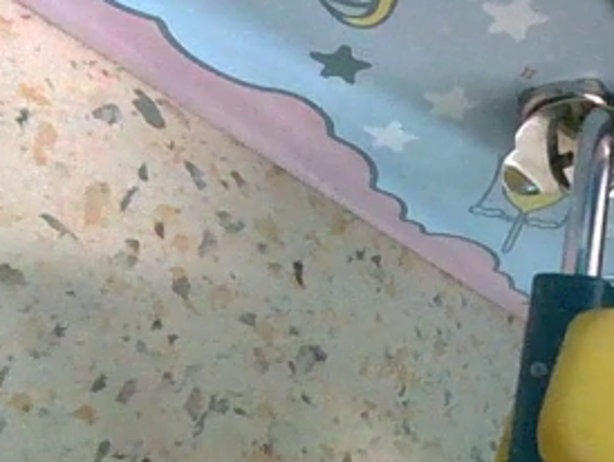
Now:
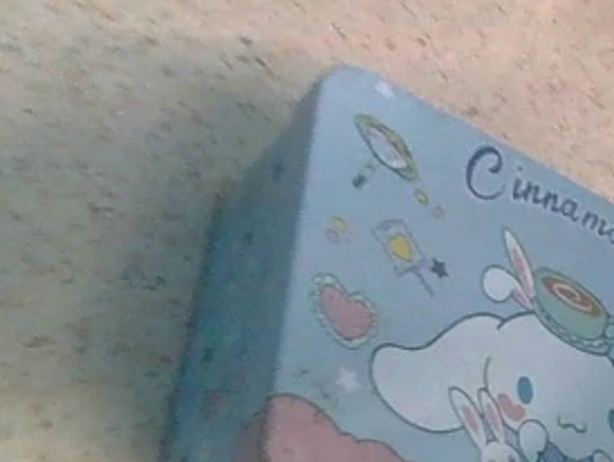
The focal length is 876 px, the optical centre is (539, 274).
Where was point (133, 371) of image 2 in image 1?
out of view
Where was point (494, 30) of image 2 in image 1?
out of view
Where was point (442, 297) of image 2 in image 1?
out of view
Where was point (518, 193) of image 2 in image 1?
out of view
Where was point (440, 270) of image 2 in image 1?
out of view
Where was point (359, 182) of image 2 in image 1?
out of view
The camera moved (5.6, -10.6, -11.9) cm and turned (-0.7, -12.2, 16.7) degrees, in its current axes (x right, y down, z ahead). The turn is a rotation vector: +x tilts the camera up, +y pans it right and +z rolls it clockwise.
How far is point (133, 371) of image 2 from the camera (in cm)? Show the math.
Match in image 1: out of view, so can't triangulate
Depth ≈ 24.6 cm
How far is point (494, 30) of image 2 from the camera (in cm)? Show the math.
Match in image 1: out of view, so can't triangulate
Depth ≈ 44.0 cm
